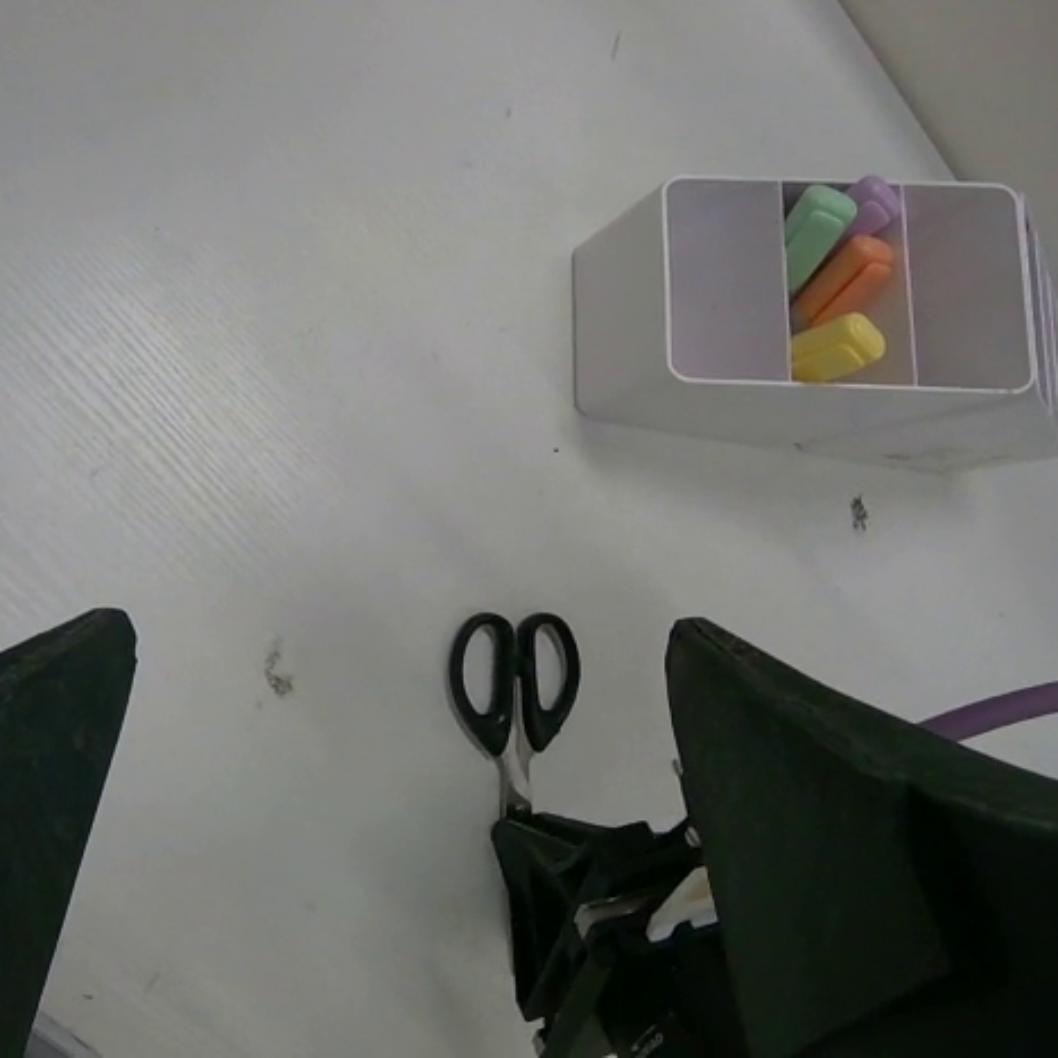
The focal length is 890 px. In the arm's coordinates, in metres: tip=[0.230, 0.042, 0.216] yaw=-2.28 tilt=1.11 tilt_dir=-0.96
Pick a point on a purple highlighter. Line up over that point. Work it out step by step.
Purple highlighter: pixel (876, 197)
Where the gripper would land: (166, 652)
Gap right in the picture ≈ 0.262 m
Gap up in the picture ≈ 0.193 m
Picture right, in the arm's axes = (cos(yaw), sin(yaw)) = (cos(-2.28), sin(-2.28)) = (-0.651, -0.759)
Picture up, in the arm's axes = (-sin(yaw), cos(yaw)) = (0.759, -0.651)
Move = gap right × picture right + gap up × picture up = 0.262 × (-0.651, -0.759) + 0.193 × (0.759, -0.651) = (-0.024, -0.325) m
Target = tip + move = (0.230, 0.042) + (-0.024, -0.325) = (0.206, -0.283) m
Distance to move = √((-0.024)² + (-0.325)²) = 0.326 m
Lined up before the move (within 0.02 m)? 0.326 ≥ 0.02, so no
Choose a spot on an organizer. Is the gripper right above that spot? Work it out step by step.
Organizer: pixel (982, 380)
Where the gripper would land: (166, 652)
Gap right in the picture ≈ 0.323 m
Gap up in the picture ≈ 0.121 m
Picture right, in the arm's axes = (cos(yaw), sin(yaw)) = (cos(-2.28), sin(-2.28)) = (-0.651, -0.759)
Picture up, in the arm's axes = (-sin(yaw), cos(yaw)) = (0.759, -0.651)
Move = gap right × picture right + gap up × picture up = 0.323 × (-0.651, -0.759) + 0.121 × (0.759, -0.651) = (-0.118, -0.324) m
Target = tip + move = (0.230, 0.042) + (-0.118, -0.324) = (0.112, -0.282) m
Distance to move = √((-0.118)² + (-0.324)²) = 0.345 m
Lined up (within 0.02 m)? 0.345 ≥ 0.02, so no
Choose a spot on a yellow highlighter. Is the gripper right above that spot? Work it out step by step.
Yellow highlighter: pixel (830, 351)
Where the gripper would land: (166, 652)
Gap right in the picture ≈ 0.233 m
Gap up in the picture ≈ 0.121 m
Picture right, in the arm's axes = (cos(yaw), sin(yaw)) = (cos(-2.28), sin(-2.28)) = (-0.651, -0.759)
Picture up, in the arm's axes = (-sin(yaw), cos(yaw)) = (0.759, -0.651)
Move = gap right × picture right + gap up × picture up = 0.233 × (-0.651, -0.759) + 0.121 × (0.759, -0.651) = (-0.060, -0.256) m
Target = tip + move = (0.230, 0.042) + (-0.060, -0.256) = (0.170, -0.214) m
Distance to move = √((-0.060)² + (-0.256)²) = 0.263 m
Lined up (within 0.02 m)? 0.263 ≥ 0.02, so no
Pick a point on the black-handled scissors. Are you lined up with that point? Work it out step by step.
Black-handled scissors: pixel (514, 729)
Where the gripper would land: (166, 652)
Gap right in the picture ≈ 0.151 m
Gap up in the picture ≈ -0.031 m
Picture right, in the arm's axes = (cos(yaw), sin(yaw)) = (cos(-2.28), sin(-2.28)) = (-0.651, -0.759)
Picture up, in the arm's axes = (-sin(yaw), cos(yaw)) = (0.759, -0.651)
Move = gap right × picture right + gap up × picture up = 0.151 × (-0.651, -0.759) + (-0.031) × (0.759, -0.651) = (-0.122, -0.094) m
Target = tip + move = (0.230, 0.042) + (-0.122, -0.094) = (0.108, -0.052) m
Distance to move = √((-0.122)² + (-0.094)²) = 0.154 m
Lined up (within 0.02 m)? 0.154 ≥ 0.02, so no
